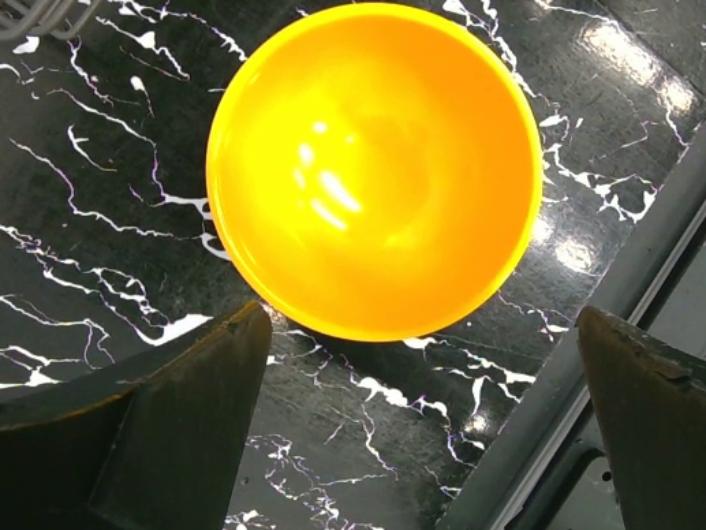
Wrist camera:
Prompt: How much lateral travel brings the tool tip in line with the glossy orange round plastic bowl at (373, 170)?
Response: Probably 0.9 in to the left.

Prompt: lateral offset of the dish rack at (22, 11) from the gripper fingers?
Response: Looks like 7.2 in to the left.

Prompt: How far forward is the glossy orange round plastic bowl, measured from the fingertips along where the gripper points?
Response: Around 3.2 in forward.

